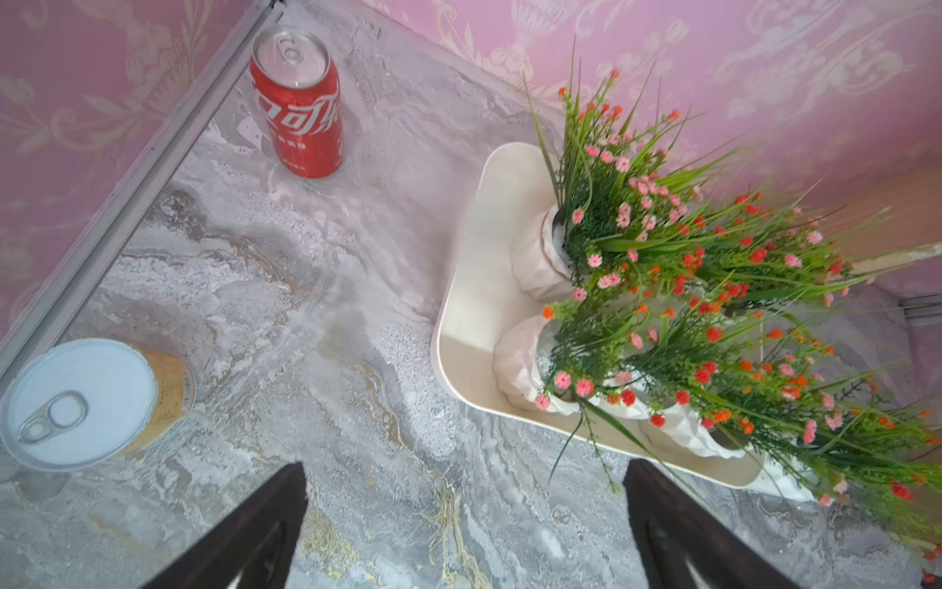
| Wrist-cam up/down from the gripper's centerline toward the red cola can | up |
| the pull-tab tin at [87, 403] sideways correction | left 0.24m |
| the red cola can L/R of the fingertips | left |
